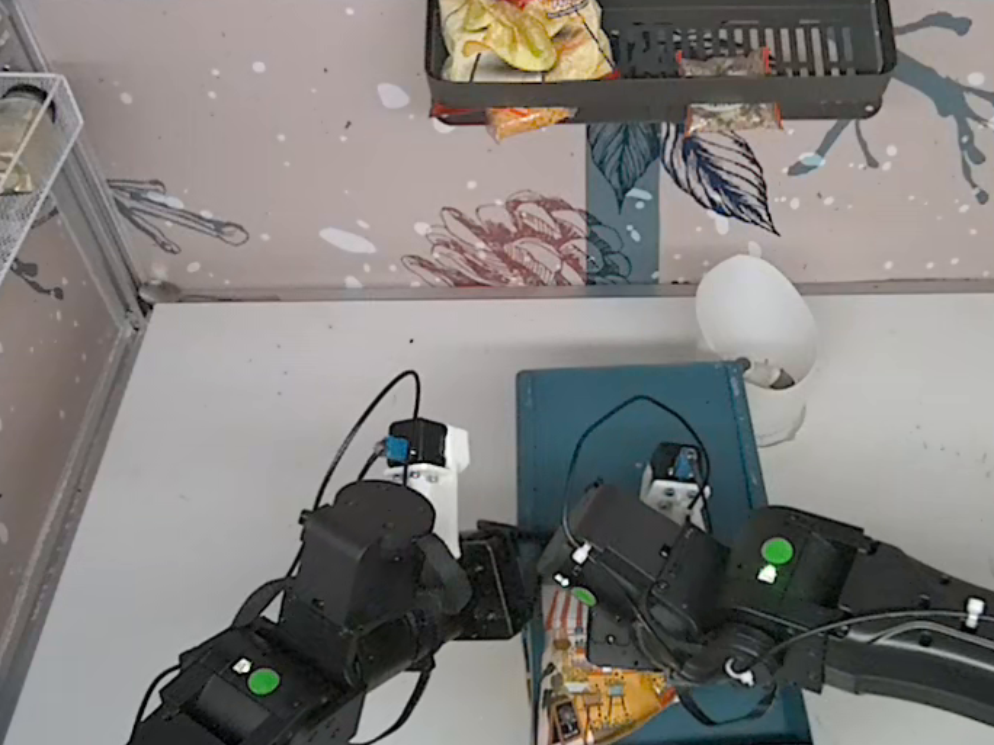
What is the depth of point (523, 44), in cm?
86.9
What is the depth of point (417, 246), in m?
1.228
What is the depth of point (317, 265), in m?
1.246
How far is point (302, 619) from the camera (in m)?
0.576
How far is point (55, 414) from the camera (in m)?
1.131
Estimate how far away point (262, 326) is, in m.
1.220
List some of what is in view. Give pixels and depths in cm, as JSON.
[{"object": "small jar on shelf", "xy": [2, 159], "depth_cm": 84.3}]
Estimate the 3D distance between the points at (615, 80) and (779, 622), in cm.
56.5
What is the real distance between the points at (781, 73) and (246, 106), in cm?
54.6
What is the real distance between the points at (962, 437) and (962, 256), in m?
0.268
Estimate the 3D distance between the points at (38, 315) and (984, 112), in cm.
102.4
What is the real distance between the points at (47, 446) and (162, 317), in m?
0.190
